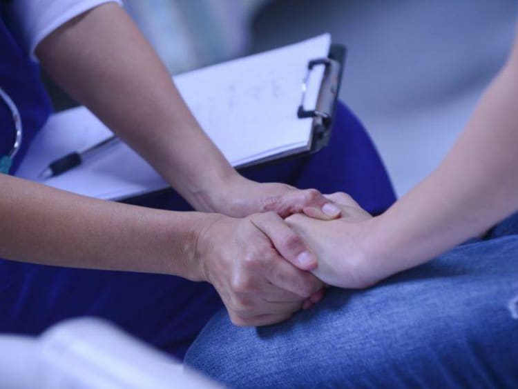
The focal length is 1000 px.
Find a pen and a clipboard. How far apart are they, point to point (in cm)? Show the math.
Pen: pixel (76, 158), depth ≈ 90.2 cm
Clipboard: pixel (226, 114), depth ≈ 91.4 cm
Difference in the image plane ≈ 14.1 cm
Depth difference = 91.4 − 90.2 = 1.2 cm
Total distance = √(difference in the image plane² + depth difference²) = √(14.1² + 1.2²) = 14.2 cm
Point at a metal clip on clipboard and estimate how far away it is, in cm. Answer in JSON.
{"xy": [323, 96], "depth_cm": 87.7}
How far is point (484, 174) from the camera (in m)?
0.64
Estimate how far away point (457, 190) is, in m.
0.66
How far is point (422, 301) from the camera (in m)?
0.68
